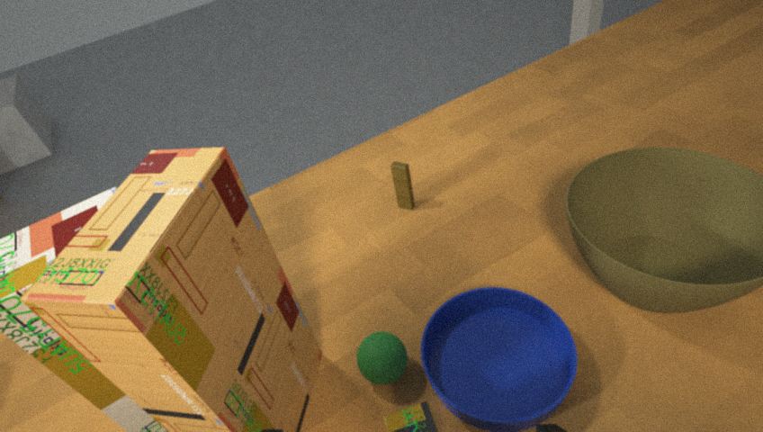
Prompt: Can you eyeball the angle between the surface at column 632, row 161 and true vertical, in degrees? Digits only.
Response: 13

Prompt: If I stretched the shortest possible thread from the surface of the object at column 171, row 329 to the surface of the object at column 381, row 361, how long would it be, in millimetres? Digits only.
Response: 41

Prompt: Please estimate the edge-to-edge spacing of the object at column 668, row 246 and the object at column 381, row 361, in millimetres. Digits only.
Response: 167

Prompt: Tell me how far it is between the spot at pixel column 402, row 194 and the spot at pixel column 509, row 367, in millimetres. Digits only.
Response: 231

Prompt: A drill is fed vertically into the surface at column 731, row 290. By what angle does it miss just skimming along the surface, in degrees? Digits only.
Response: 9

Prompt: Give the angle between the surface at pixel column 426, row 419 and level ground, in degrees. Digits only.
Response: 0

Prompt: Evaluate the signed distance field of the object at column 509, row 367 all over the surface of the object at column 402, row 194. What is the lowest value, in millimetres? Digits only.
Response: 152

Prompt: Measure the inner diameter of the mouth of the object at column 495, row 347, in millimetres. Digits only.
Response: 118

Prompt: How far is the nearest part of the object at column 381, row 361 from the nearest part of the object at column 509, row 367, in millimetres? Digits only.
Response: 12

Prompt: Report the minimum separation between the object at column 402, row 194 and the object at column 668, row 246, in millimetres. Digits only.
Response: 172

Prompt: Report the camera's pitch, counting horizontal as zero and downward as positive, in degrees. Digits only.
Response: 42

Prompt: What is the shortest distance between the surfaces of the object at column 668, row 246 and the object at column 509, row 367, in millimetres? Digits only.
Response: 47

